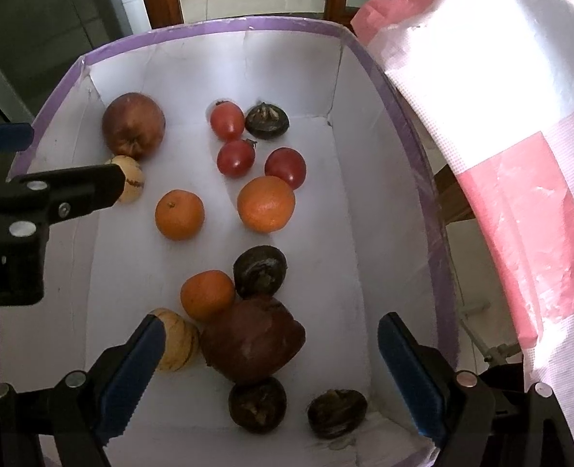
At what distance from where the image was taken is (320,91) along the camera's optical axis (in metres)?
0.265

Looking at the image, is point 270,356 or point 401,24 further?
point 270,356

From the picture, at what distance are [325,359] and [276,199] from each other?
12.4cm

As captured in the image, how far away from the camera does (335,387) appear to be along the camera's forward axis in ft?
0.652

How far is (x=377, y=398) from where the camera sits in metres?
0.187

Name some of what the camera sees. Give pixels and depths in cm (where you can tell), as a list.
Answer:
- dark mangosteen (267, 121): 26.5 cm
- pink-and-white plastic cover (528, 170)
- big red pomegranate (133, 125): 22.9 cm

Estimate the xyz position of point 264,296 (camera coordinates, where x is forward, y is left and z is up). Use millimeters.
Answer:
(187, 15, -40)

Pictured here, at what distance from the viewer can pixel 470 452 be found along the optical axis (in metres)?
0.043

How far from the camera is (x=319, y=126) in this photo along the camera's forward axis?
11.45 inches

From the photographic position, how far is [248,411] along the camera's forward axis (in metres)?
0.168

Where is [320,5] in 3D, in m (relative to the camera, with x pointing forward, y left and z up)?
(1.233, -0.193, 1.210)

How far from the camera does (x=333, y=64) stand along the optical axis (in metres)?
0.234

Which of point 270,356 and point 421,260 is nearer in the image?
point 421,260

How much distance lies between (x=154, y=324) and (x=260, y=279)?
0.371ft

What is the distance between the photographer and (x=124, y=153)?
0.241m

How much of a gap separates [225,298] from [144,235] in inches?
4.02

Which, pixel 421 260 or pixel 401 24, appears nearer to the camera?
pixel 401 24

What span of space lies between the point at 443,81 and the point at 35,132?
0.240 metres
